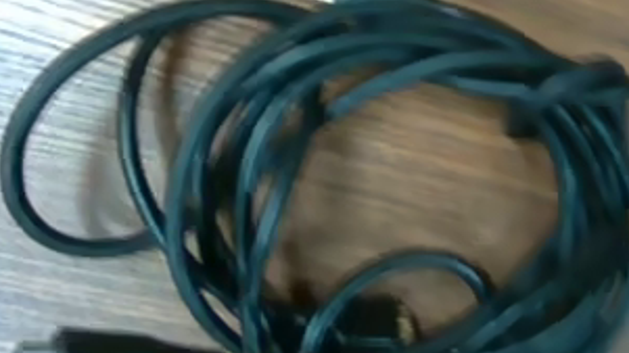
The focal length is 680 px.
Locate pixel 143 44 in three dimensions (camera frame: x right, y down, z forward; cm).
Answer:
(-4.9, -3.8, 20.4)

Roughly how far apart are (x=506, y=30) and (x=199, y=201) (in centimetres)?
10.2

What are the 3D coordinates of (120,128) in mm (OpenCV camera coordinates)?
(-54, -13, 199)

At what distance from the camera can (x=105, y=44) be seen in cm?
20.3

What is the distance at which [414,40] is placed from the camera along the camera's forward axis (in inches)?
7.37

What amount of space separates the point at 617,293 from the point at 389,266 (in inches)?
2.77

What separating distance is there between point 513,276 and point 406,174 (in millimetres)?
47

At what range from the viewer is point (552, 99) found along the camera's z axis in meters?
0.185

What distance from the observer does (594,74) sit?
186 mm

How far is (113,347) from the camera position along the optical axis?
0.213 m

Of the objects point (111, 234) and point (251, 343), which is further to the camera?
point (111, 234)

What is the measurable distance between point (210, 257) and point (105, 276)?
1.52 inches

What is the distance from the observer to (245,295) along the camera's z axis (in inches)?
7.48

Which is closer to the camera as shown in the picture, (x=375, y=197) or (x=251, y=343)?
(x=251, y=343)

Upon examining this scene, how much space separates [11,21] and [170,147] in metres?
0.057

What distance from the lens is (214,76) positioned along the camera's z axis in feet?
0.685

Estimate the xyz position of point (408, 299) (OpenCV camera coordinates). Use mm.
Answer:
(30, 39, 213)

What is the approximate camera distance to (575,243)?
0.645ft

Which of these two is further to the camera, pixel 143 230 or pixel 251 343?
pixel 143 230

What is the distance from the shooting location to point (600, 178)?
190 mm

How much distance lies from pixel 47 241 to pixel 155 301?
0.036m
